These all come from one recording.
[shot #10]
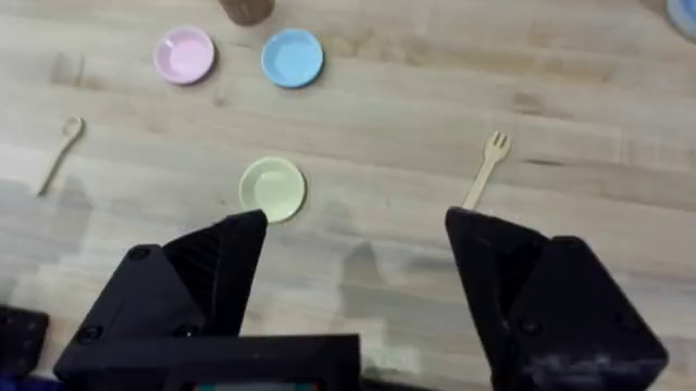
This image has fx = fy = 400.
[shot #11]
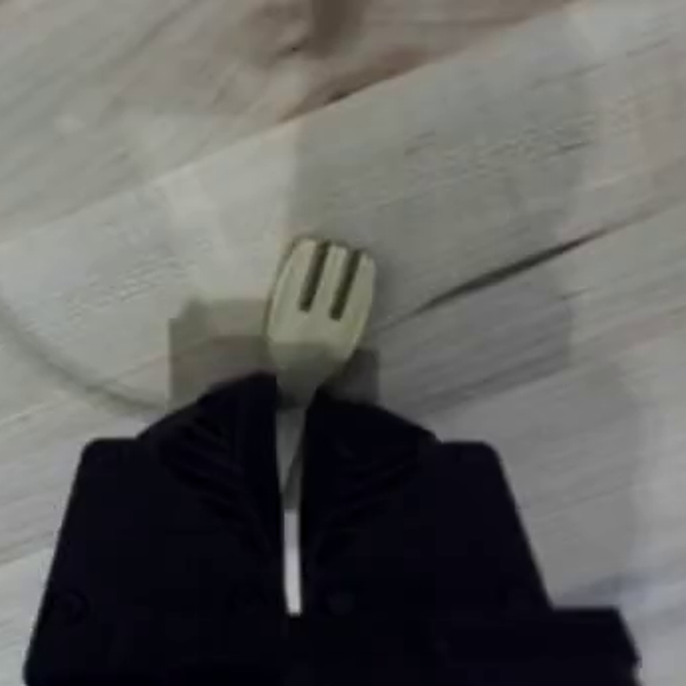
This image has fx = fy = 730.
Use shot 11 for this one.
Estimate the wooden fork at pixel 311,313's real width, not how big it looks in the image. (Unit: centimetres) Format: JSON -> {"answer_cm": 2.7}
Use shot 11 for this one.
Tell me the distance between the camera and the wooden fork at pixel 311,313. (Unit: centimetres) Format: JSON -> {"answer_cm": 19.3}
